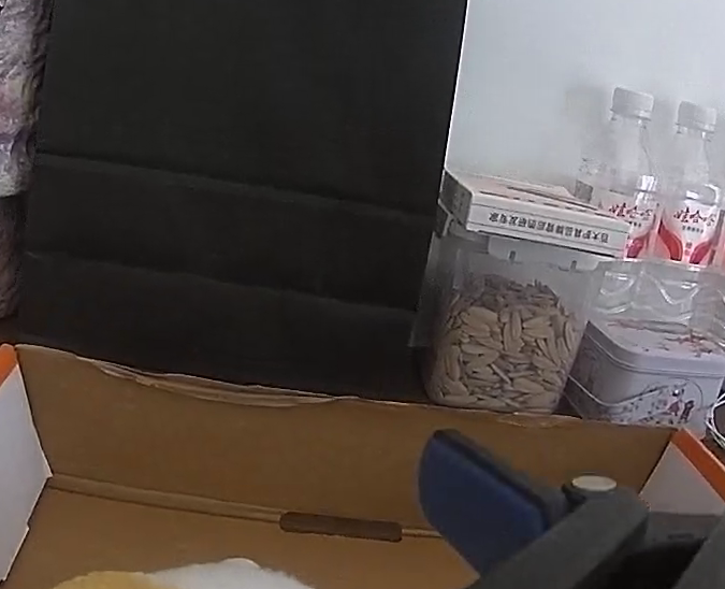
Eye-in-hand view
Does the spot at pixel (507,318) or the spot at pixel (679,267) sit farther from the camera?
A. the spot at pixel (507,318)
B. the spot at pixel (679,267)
B. the spot at pixel (679,267)
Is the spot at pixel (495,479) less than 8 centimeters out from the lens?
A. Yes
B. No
B. No
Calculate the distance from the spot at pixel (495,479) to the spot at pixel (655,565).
3.3 centimeters
